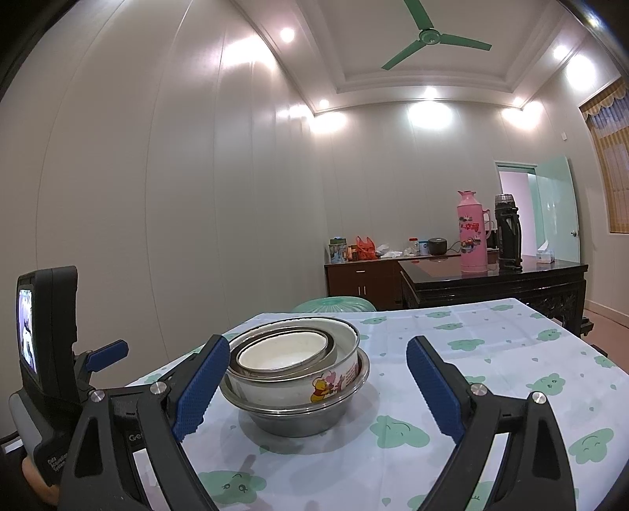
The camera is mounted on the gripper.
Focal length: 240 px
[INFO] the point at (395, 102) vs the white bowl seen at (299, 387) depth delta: 98.6 in
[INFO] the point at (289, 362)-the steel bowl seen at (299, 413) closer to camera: the steel bowl seen at (299, 413)
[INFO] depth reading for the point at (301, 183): 87.5 in
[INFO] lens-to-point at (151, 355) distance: 23.6 in
